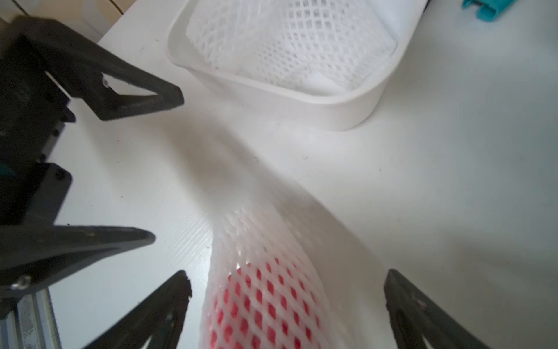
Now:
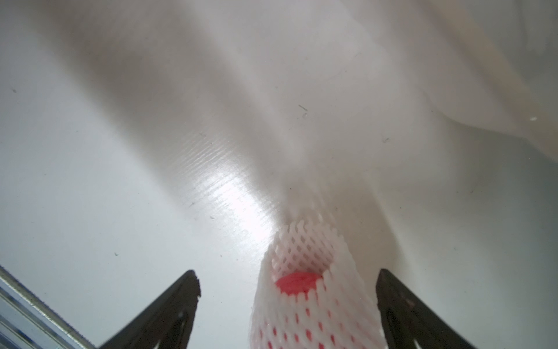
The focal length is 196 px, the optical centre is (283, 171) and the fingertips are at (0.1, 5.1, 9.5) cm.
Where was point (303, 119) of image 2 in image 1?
[254, 162]
